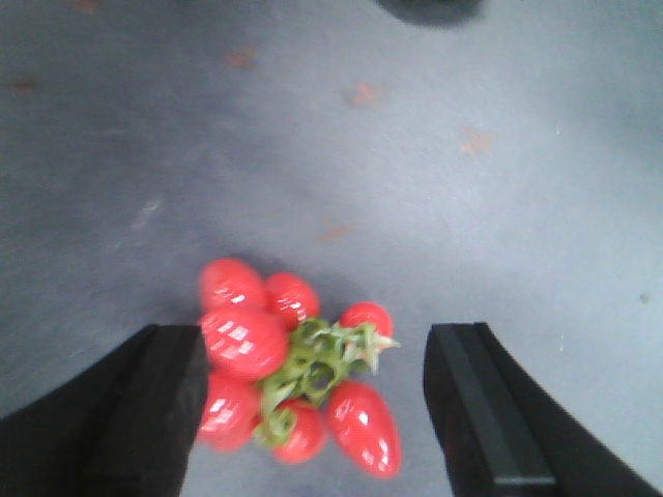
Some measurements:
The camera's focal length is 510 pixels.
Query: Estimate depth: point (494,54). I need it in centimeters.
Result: Approximately 23.4 centimeters
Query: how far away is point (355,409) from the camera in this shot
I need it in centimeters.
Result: Approximately 17.0 centimeters
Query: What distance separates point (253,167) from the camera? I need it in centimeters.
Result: Approximately 23.0 centimeters
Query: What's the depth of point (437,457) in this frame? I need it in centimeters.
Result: Approximately 21.1 centimeters
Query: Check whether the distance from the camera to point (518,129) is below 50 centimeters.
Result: Yep
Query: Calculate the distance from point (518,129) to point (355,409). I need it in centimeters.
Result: Approximately 14.2 centimeters
